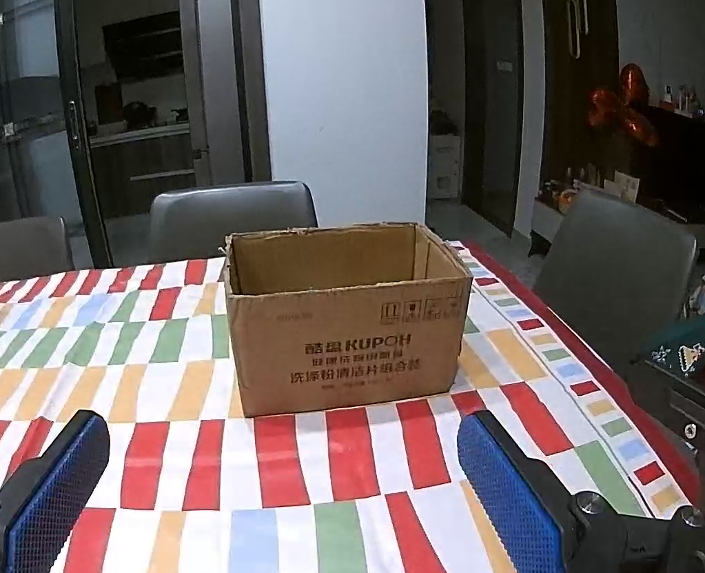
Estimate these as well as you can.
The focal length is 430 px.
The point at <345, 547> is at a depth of 30 cm.
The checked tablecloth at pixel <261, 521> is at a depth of 32 cm.
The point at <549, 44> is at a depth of 213 cm.
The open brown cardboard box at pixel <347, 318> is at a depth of 39 cm.
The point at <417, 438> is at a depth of 41 cm.
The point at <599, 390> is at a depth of 47 cm.
